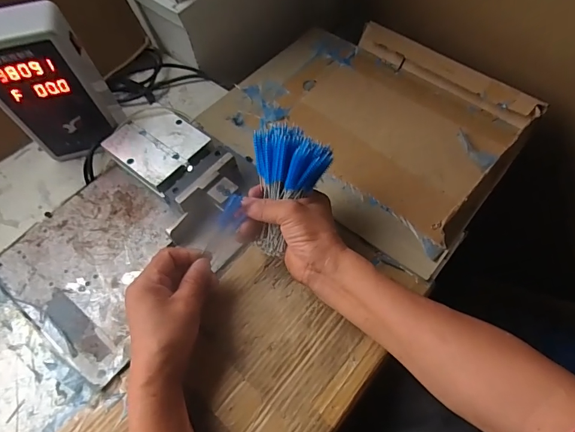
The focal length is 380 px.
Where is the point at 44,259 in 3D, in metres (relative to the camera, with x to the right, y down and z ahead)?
(-0.298, 0.056, 0.494)

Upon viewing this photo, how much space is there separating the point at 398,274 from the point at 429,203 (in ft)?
0.36

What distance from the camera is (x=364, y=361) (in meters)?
0.40

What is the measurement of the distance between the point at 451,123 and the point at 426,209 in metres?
0.15

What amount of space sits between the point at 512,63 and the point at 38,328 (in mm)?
765

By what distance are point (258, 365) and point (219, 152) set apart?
27.0 cm

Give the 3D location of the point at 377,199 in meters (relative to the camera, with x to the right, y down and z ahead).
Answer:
(0.120, -0.021, 0.501)

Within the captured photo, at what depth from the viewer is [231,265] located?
469 mm

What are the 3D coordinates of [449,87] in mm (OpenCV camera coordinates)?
(252, -198, 590)

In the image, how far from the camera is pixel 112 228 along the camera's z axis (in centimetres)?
50.8

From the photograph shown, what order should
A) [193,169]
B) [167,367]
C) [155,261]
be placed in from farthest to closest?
[193,169]
[155,261]
[167,367]

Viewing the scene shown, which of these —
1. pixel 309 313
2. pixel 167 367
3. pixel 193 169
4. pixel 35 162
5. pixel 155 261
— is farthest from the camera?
pixel 35 162

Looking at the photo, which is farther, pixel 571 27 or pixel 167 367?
pixel 571 27

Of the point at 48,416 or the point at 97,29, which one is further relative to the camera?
the point at 97,29

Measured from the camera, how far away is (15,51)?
1.489 feet

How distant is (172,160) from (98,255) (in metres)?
0.15

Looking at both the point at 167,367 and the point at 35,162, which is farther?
the point at 35,162

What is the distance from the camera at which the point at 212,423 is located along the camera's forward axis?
0.38 meters

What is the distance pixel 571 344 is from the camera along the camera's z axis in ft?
2.40

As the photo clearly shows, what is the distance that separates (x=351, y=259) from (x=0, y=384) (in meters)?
0.41

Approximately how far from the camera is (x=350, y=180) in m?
0.52

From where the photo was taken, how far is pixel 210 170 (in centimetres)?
49.1

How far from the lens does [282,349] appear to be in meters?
0.41
